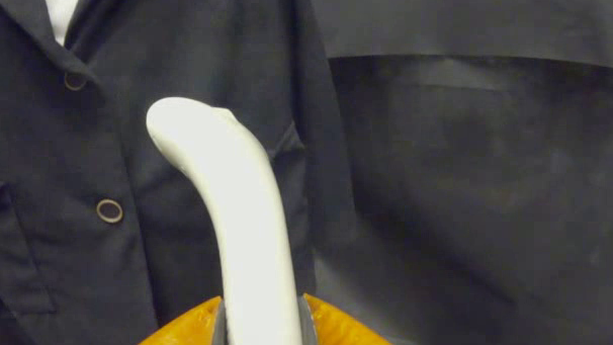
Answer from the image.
Operator: Which is further off, the point at (123, 112) or the point at (339, 128)? Format: JSON
Robot: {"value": "point at (339, 128)"}
Operator: I need to know which is nearer the camera, the point at (331, 139) or the point at (16, 231). Format: JSON
Robot: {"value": "point at (16, 231)"}
Operator: Report the depth value at the point at (206, 64). I need it in inches. Roughly is fine. Format: JSON
Robot: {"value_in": 10}
